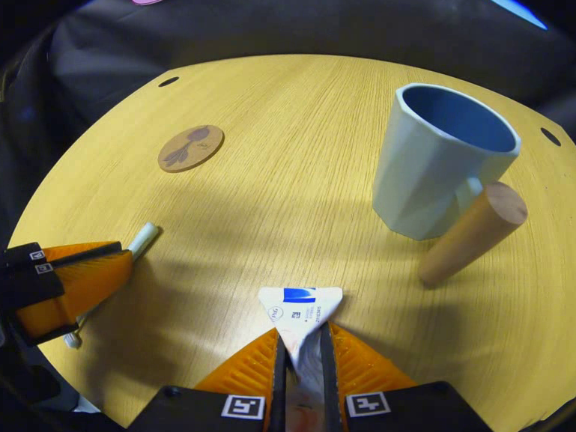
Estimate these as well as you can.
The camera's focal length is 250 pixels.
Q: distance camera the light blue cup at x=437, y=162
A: ~0.099 metres
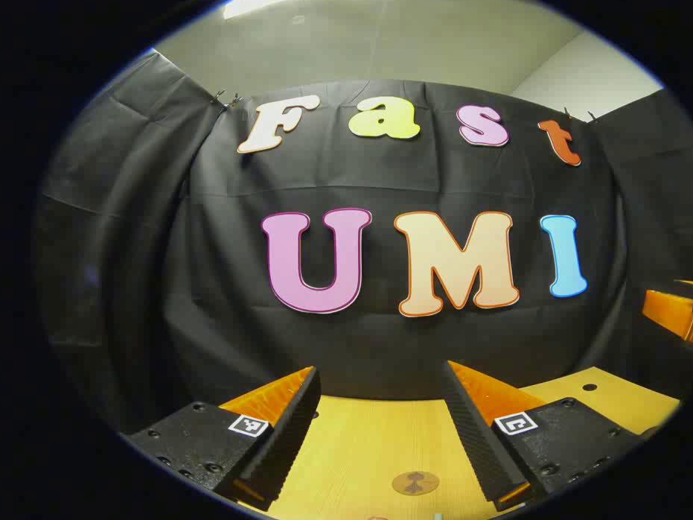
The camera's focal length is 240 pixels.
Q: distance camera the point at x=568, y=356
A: ~0.477 metres
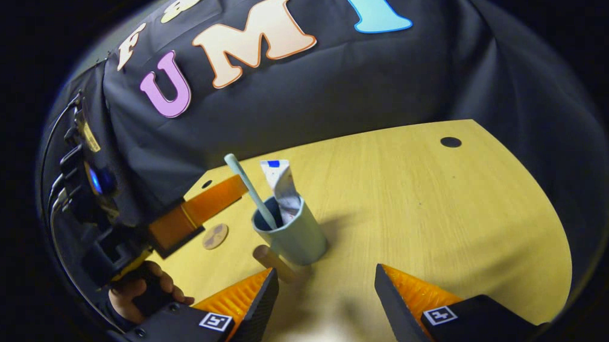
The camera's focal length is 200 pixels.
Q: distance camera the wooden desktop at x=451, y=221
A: ~0.220 metres
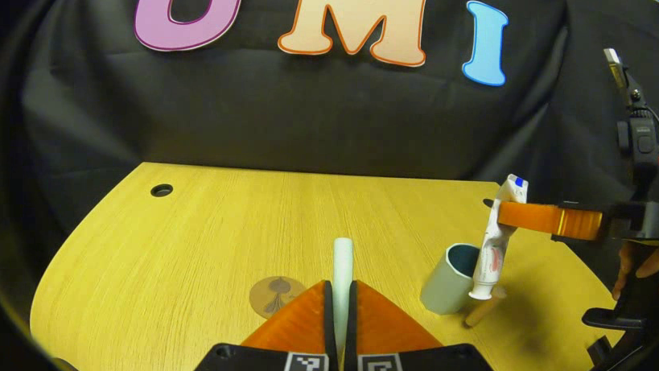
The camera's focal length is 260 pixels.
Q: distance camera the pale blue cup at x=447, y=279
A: ~0.267 metres
